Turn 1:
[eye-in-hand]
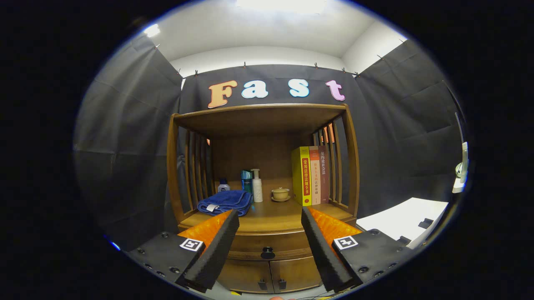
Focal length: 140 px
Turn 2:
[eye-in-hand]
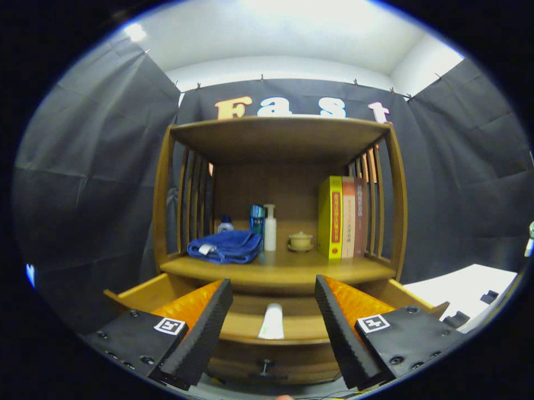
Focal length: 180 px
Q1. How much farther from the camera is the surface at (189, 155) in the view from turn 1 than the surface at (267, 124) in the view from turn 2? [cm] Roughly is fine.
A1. 9 cm

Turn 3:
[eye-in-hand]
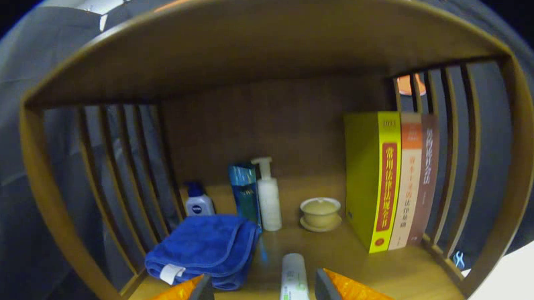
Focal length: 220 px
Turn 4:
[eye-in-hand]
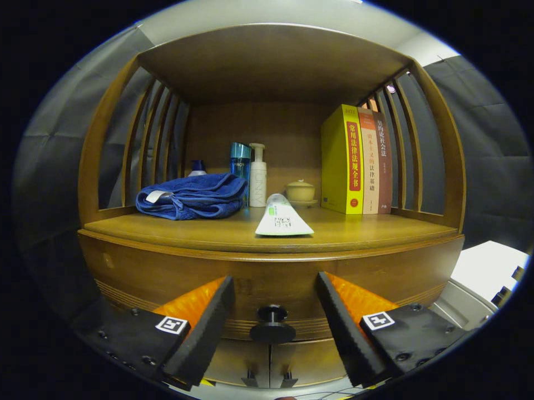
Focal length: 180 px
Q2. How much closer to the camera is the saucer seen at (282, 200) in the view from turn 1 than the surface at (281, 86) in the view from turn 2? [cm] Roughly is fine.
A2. 55 cm

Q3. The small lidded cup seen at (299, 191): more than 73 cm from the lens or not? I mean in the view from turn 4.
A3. No

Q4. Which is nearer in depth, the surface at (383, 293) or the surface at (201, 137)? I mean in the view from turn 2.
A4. The surface at (383, 293)

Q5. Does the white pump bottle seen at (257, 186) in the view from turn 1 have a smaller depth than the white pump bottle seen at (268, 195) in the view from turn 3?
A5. No

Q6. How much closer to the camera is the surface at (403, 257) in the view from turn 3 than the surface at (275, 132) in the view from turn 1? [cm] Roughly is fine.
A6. 31 cm

